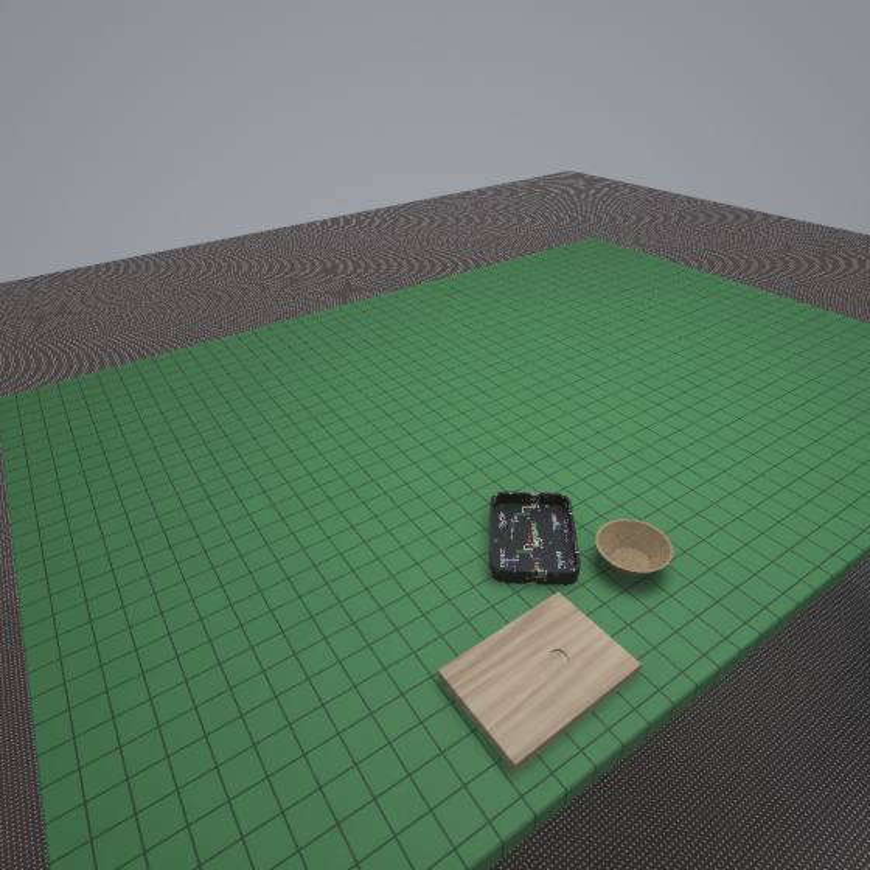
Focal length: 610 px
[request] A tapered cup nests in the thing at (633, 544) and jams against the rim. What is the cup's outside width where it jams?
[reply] 77 mm.
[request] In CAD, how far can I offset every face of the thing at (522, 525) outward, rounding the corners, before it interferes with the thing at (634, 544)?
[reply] 20 mm.
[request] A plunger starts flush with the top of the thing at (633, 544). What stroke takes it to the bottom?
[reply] 25 mm.
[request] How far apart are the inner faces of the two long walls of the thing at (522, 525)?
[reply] 92 mm.
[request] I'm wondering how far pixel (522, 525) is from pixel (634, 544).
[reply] 132 mm.
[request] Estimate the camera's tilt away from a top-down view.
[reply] 55 deg.
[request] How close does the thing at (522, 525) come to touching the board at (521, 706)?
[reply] 21 mm.
